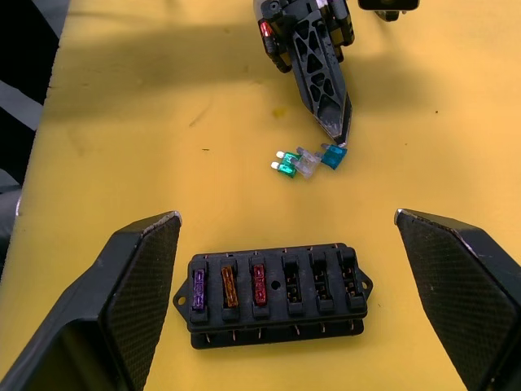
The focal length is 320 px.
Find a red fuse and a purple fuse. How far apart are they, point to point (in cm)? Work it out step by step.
Red fuse: pixel (259, 280), depth ≈ 15.9 cm
Purple fuse: pixel (198, 305), depth ≈ 15.6 cm
Offset across the image ≈ 3.2 cm
Depth offset = 15.9 - 15.6 = 0.3 cm
Straight-line distance = √(offset across the image² + depth offset²) = √(3.2² + 0.3²) = 3.2 cm
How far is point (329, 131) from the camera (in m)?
0.228
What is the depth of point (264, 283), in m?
0.161
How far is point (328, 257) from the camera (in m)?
0.168
